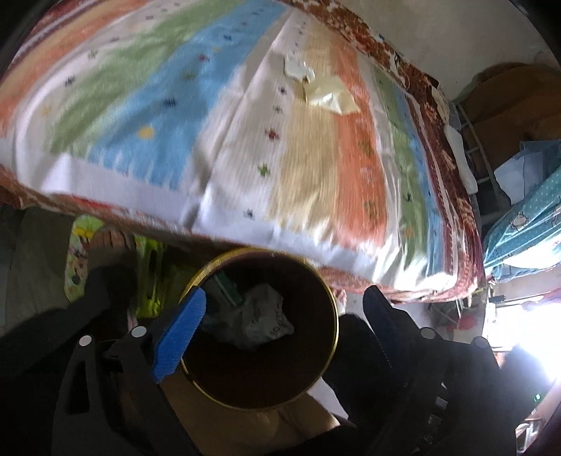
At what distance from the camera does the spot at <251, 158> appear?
23.7 centimeters
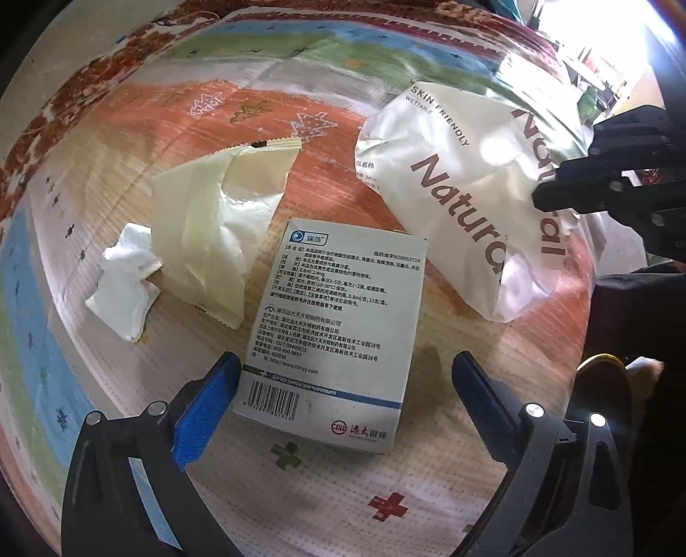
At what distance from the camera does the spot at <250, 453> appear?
10.8 centimeters
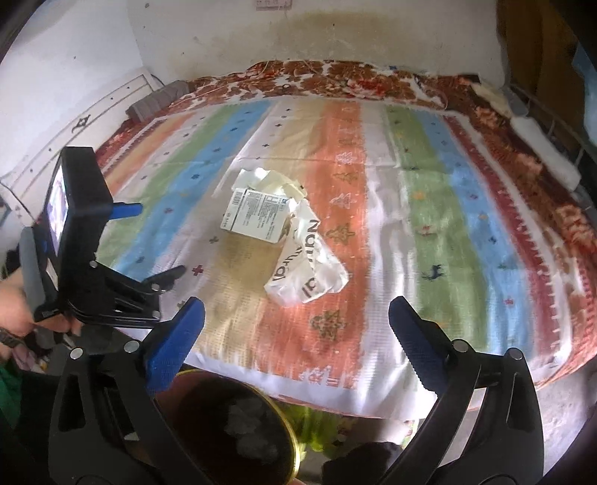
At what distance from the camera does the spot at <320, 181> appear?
41.7 centimeters
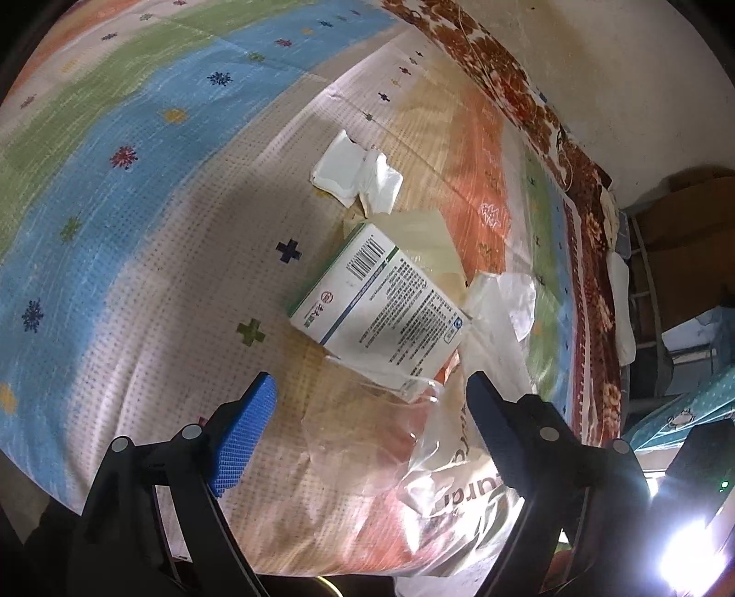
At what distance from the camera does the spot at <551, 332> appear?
38.1 centimeters
